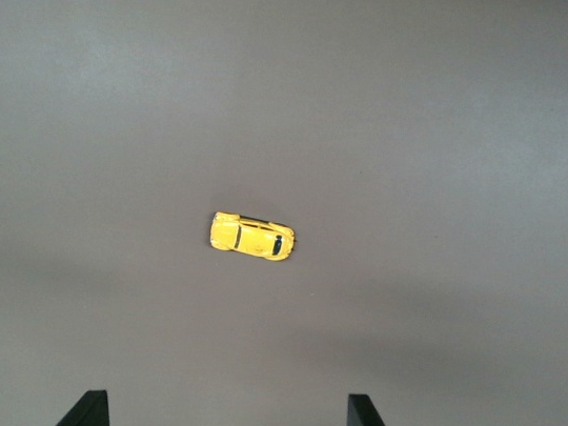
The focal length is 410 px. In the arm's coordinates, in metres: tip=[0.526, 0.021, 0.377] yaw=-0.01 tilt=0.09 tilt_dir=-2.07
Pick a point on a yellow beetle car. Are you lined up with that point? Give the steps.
Yellow beetle car: at (270, 241)
Going straight down, the gripper lands at: (258, 247)
Offset right in the image ~ 0.014 m
Offset up in the image ~ 0.007 m
Image right, in the arm's axes = (cos(yaw), sin(yaw)) = (cos(-0.01), sin(-0.01)) = (1.000, -0.010)
Image up, in the arm's axes = (-sin(yaw), cos(yaw)) = (0.010, 1.000)
Move = offset right * image right + offset up * image up = 0.014 * (1.000, -0.010) + 0.007 * (0.010, 1.000) = (0.014, 0.007) m
New position = tip + move = (0.526, 0.021) + (0.014, 0.007) = (0.540, 0.028) m
Distance to move = sqrt(0.014**2 + 0.007**2) = 0.016 m
Lined up (within 0.02 m)? 0.016 < 0.02, so yes
